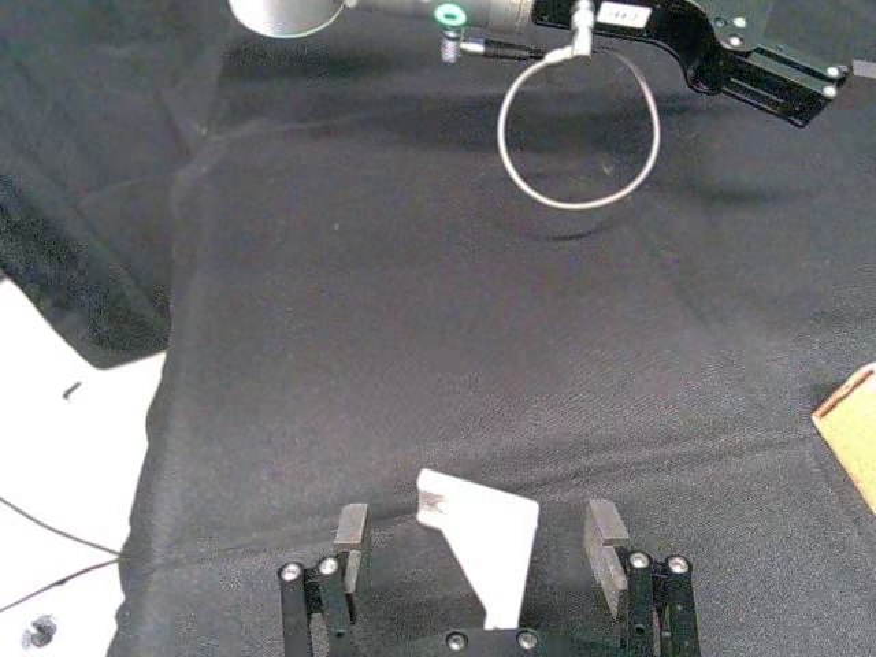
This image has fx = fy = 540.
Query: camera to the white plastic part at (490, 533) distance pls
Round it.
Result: 17 cm.
